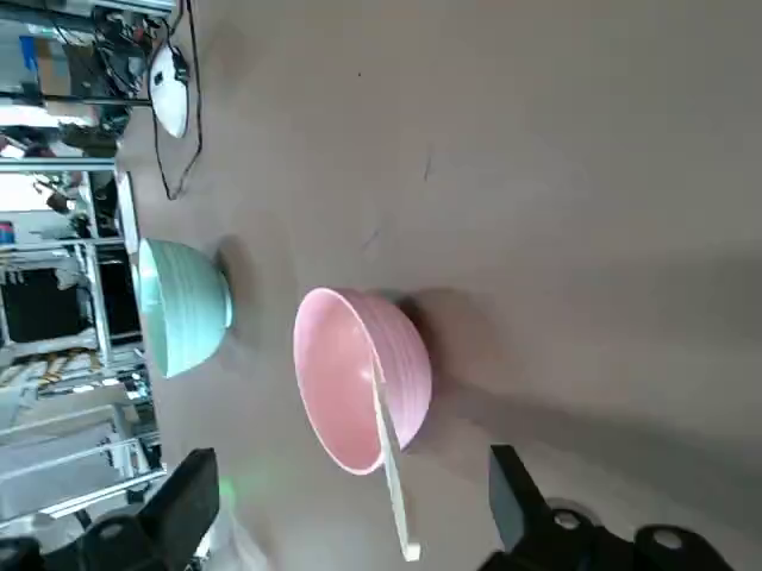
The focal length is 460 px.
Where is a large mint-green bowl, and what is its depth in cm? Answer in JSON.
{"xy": [186, 303], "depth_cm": 58.3}
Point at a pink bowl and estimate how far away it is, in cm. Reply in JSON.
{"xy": [348, 327], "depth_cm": 33.9}
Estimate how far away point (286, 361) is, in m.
0.518
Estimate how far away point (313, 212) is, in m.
0.414
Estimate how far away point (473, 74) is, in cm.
24.0
